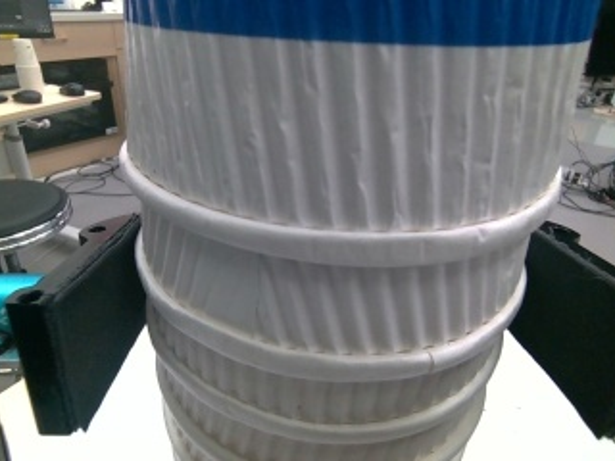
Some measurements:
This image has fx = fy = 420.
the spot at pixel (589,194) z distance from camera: 2.56 m
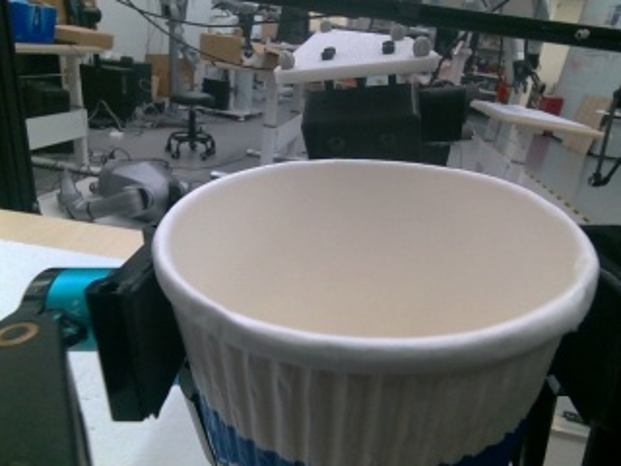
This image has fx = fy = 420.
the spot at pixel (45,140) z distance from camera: 2.03 m
